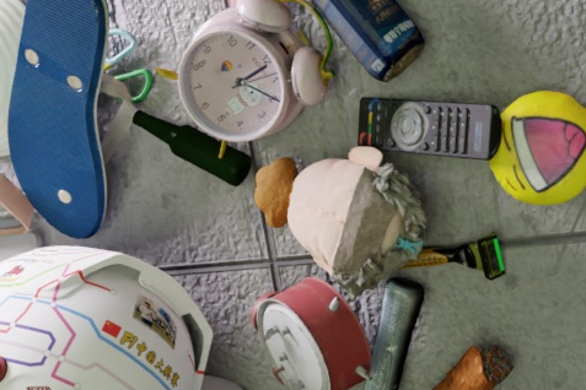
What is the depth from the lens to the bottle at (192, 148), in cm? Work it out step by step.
Edge pixels: (132, 117), (248, 175)
Real size across the line of sight: about 12.2 cm
Apparent size = sqrt((248 - 132)^2 + (175 - 117)^2) = 130 px
Focal length: about 1130 px
Distance = focal length * real size / apparent size = 1130 * 12.2 / 130 = 106.0 cm
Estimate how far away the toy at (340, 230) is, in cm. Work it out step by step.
Edge pixels: (275, 159), (391, 275)
Real size across the line of sight: about 14.5 cm
Apparent size = sqrt((391 - 275)^2 + (275 - 159)^2) = 164 px
Distance = focal length * real size / apparent size = 1130 * 14.5 / 164 = 99.9 cm
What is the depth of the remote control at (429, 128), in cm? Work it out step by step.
Edge pixels: (358, 123), (501, 133)
Real size across the line of sight: about 12.3 cm
Apparent size = sqrt((501 - 358)^2 + (133 - 123)^2) = 143 px
Distance = focal length * real size / apparent size = 1130 * 12.3 / 143 = 97.2 cm
